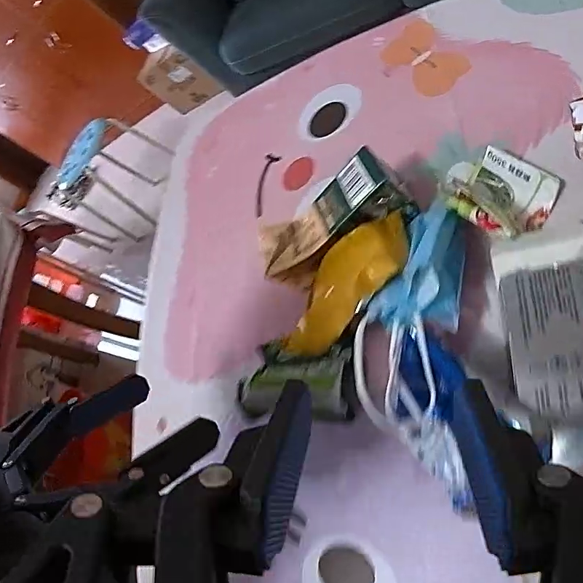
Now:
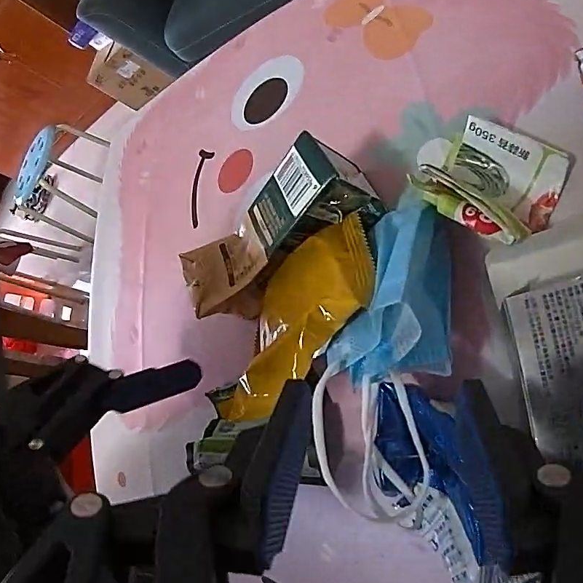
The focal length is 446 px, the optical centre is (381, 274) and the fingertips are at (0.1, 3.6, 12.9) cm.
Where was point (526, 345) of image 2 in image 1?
[514, 313]
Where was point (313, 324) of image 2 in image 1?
[360, 282]
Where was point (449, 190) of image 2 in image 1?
[468, 199]
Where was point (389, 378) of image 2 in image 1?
[413, 321]
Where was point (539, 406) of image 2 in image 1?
[521, 360]
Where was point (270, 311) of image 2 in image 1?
[325, 276]
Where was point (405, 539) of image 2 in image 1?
[413, 466]
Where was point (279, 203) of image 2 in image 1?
[340, 197]
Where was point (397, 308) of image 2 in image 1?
[422, 272]
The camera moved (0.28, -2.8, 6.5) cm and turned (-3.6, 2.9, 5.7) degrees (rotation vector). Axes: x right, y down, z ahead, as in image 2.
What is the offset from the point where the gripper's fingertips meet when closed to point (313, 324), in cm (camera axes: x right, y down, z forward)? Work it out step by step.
In image 1: (360, 282)
Lens distortion: small
Corrected for the turn = (360, 282) rotated by (3.6, -2.9, -5.7) degrees = (337, 257)
Disparity in y = 257 - 324 = -67 px
Pixels from centre = 257 - 274 = -17 px
Depth = (focal length * move down - pixels from centre * move ahead) / disparity = (446 * (-2.8) - (-17) * 6.5) / (-67) = (-1248.8 - (-110.5)) / (-67) = -1138.3 / (-67) = 17.0 cm
Right of the camera = (x - centre x) * depth / focal length = (313 - 381) * 17.0 / 446 = -2.6 cm
Down from the camera = (y - centre y) * depth / focal length = (324 - 274) * 17.0 / 446 = 1.9 cm
Offset = (right, down, depth) - fingertips = (-2.6, 1.9, 17.0) - (0.1, 3.6, 12.9) = (-2.7, -1.7, 4.1) cm
Between the fingers? no
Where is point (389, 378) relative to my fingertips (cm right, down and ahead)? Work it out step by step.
In image 1: (413, 321)
Lens distortion: small
Corrected for the turn = (413, 321) rotated by (3.6, -2.9, -5.7) degrees = (393, 291)
Disparity in y = 291 - 378 = -87 px
Pixels from centre = 291 - 274 = 17 px
Depth = (focal length * move down - pixels from centre * move ahead) / disparity = (446 * (-2.8) - 17 * 6.5) / (-87) = (-1248.8 - 110.5) / (-87) = -1359.3 / (-87) = 15.6 cm
Right of the camera = (x - centre x) * depth / focal length = (389 - 381) * 15.6 / 446 = 0.3 cm
Down from the camera = (y - centre y) * depth / focal length = (378 - 274) * 15.6 / 446 = 3.6 cm
Offset = (right, down, depth) - fingertips = (0.3, 3.6, 15.6) - (0.1, 3.6, 12.9) = (0.2, 0.0, 2.7) cm
Between the fingers? no
